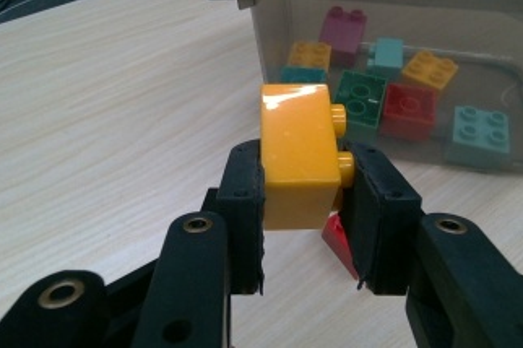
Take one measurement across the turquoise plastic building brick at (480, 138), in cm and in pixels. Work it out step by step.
Real size ≈ 3.2 cm
Edge pixels: (452, 133), (508, 143)
Size in the image = sqrt((508 - 452)^2 + (143 - 133)^2) = 57 px
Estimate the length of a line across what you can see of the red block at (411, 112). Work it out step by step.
Real size ≈ 2.8 cm
Edge pixels: (383, 108), (435, 116)
Size in the image = sqrt((435 - 383)^2 + (116 - 108)^2) = 53 px
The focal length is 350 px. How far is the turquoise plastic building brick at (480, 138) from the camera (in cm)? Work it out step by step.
Distance = focal length * real size / size in the image = 350 * 3.2 / 57 = 19.6 cm
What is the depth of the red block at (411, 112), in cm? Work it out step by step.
Distance = focal length * real size / size in the image = 350 * 2.8 / 53 = 18.5 cm
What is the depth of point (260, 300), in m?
0.186
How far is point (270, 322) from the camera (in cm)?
17.9
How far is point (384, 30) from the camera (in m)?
0.152
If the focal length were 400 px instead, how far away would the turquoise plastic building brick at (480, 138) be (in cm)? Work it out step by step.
Distance = focal length * real size / size in the image = 400 * 3.2 / 57 = 22.5 cm
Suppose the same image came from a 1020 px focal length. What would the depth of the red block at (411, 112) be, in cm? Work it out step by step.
Distance = focal length * real size / size in the image = 1020 * 2.8 / 53 = 53.9 cm
